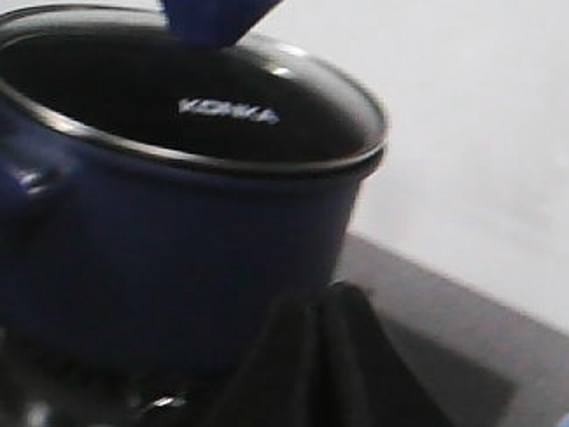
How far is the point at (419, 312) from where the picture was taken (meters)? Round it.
0.52

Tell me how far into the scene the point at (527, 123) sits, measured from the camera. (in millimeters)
547

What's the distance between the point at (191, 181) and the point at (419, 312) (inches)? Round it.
11

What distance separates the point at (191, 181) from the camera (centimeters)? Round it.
28

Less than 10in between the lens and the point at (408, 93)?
No

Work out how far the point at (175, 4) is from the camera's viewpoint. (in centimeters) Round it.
34

